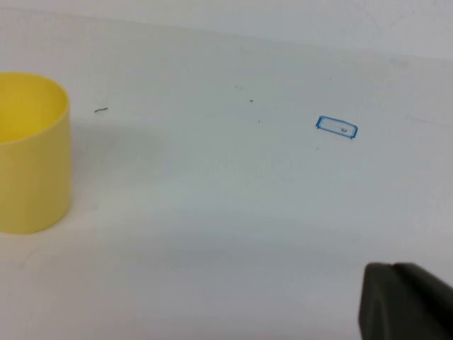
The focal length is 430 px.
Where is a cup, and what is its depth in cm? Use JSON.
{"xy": [31, 152], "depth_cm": 25.0}
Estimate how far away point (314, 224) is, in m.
0.324
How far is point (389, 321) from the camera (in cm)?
8.4
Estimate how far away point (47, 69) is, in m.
0.432
